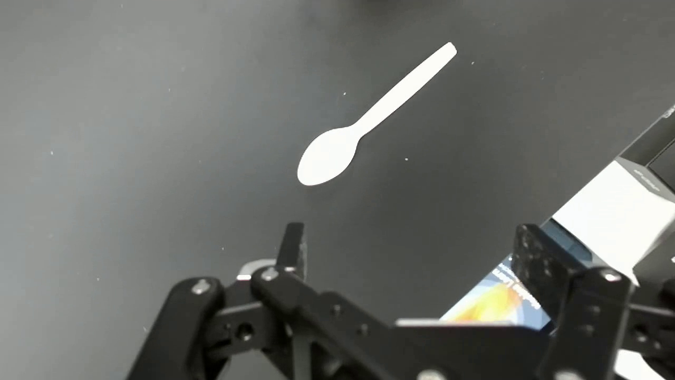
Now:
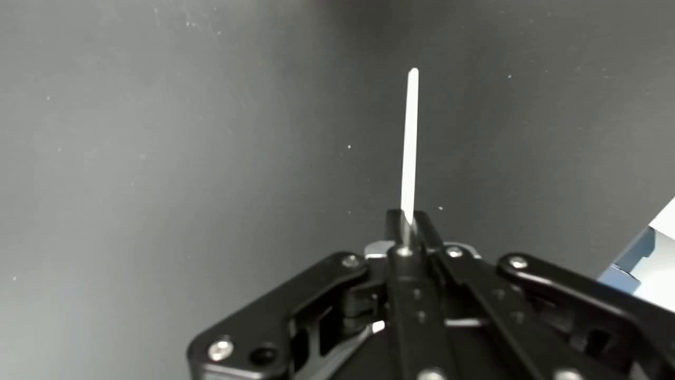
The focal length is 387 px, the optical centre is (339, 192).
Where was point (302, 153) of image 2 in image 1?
[308, 92]
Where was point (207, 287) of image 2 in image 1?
[209, 191]
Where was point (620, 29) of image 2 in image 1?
[559, 44]
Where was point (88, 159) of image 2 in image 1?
[139, 63]
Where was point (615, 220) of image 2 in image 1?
[539, 196]
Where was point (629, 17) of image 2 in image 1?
[566, 36]
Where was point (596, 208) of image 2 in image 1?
[526, 183]
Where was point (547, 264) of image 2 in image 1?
on the gripper
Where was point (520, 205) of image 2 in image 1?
[468, 168]
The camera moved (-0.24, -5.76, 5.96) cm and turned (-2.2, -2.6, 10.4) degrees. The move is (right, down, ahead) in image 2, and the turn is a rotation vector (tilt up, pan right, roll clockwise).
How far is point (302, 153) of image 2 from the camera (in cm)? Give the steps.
In image 1: (308, 92)
Lens distortion: small
Corrected for the turn = (308, 92) rotated by (2.2, 2.6, -10.4) degrees = (306, 82)
Shift in y = 82 - 153 = -71 px
Pixels from centre = 82 - 192 = -110 px
Depth = (focal length * move down - pixels from centre * move ahead) / shift = (387 * (-5.76) - (-110) * 5.96) / (-71) = (-2229.12 - (-655.6)) / (-71) = -1573.52 / (-71) = 22.2 cm
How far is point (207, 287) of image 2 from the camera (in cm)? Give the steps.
In image 1: (209, 191)
Lens distortion: small
Corrected for the turn = (209, 191) rotated by (2.2, 2.6, -10.4) degrees = (229, 198)
Shift in y = 198 - 287 = -89 px
Pixels from centre = 198 - 192 = 6 px
Depth = (focal length * move down - pixels from centre * move ahead) / shift = (387 * (-5.76) - 6 * 5.96) / (-89) = (-2229.12 - 35.76) / (-89) = -2264.88 / (-89) = 25.4 cm
